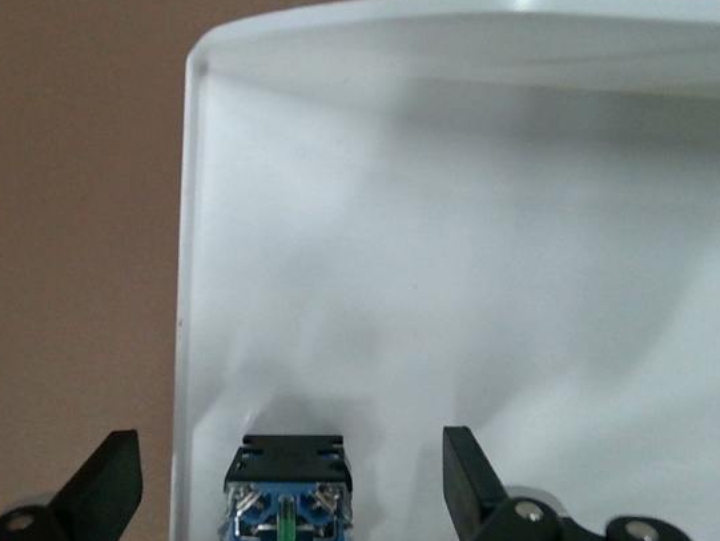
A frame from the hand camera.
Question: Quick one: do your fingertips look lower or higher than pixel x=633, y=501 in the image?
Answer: Higher.

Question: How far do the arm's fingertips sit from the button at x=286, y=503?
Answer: About 2.7 cm.

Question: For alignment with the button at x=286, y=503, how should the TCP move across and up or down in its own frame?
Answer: 0.2 cm left; 2.6 cm down.

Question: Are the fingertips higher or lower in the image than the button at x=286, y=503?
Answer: Higher.

